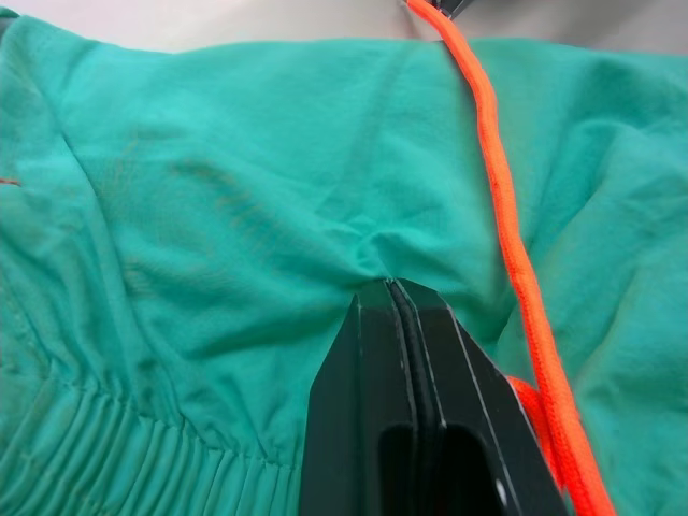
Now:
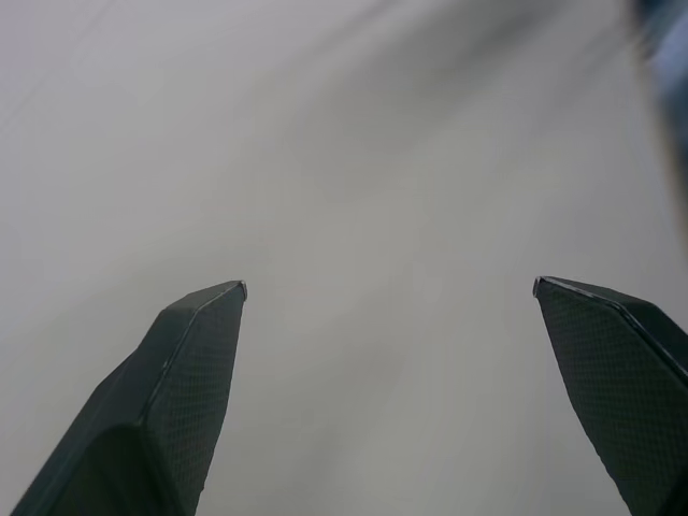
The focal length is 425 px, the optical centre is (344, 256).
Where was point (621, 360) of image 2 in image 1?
on the gripper
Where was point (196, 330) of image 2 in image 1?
on the gripper
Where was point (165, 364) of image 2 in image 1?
on the gripper
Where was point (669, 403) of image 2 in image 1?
on the gripper
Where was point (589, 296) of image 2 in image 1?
on the gripper
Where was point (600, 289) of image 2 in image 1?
on the gripper
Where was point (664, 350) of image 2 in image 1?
on the gripper
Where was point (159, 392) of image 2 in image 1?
on the gripper
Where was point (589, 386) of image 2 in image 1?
on the gripper
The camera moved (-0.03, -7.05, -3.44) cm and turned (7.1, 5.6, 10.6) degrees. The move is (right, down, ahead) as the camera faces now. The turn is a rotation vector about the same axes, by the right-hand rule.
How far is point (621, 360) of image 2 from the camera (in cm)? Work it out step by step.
In image 1: it moves with the camera, so can't triangulate
Depth by eye ~ 7.0 cm
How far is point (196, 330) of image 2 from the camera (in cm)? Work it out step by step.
In image 1: it moves with the camera, so can't triangulate
Depth by eye ~ 7.0 cm
